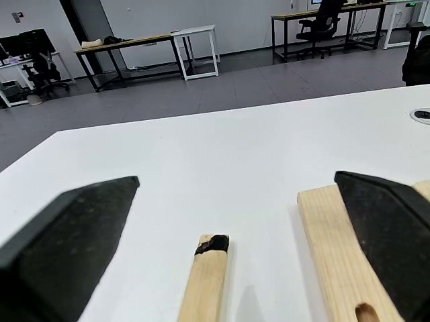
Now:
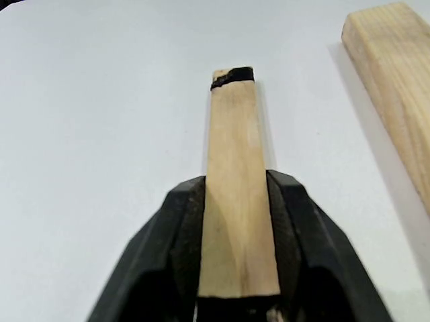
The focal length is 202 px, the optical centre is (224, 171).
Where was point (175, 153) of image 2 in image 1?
[161, 310]
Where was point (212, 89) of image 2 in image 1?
[195, 255]
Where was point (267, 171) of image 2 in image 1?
out of view
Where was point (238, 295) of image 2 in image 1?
out of view
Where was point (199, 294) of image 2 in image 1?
out of view
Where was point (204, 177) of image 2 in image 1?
out of view
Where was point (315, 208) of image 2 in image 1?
on the gripper
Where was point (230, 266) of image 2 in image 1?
out of view
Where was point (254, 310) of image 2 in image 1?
out of view
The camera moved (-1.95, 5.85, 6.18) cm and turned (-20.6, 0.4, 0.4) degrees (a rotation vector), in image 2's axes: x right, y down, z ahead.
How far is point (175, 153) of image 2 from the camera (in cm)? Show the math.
In image 1: (161, 310)
Lens distortion: small
Corrected for the turn = (161, 310) rotated by (20.6, -0.4, -0.4) degrees = (170, 222)
Parallax in y = 222 − 153 = 69 px
Pixels from centre = 222 − 171 = 51 px
Depth = (focal length × move down − pixels from centre × move ahead) / parallax = (202 × 5.85 − 51 × 6.18) / 69 = (1181.7 − 315.18) / 69 = 866.52 / 69 = 12.6 cm
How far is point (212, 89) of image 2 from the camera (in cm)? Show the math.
In image 1: (195, 255)
Lens distortion: small
Corrected for the turn = (195, 255) rotated by (20.6, -0.4, -0.4) degrees = (196, 178)
Parallax in y = 178 − 89 = 89 px
Pixels from centre = 178 − 171 = 7 px
Depth = (focal length × move down − pixels from centre × move ahead) / parallax = (202 × 5.85 − 7 × 6.18) / 89 = (1181.7 − 43.26) / 89 = 1138.44 / 89 = 12.8 cm
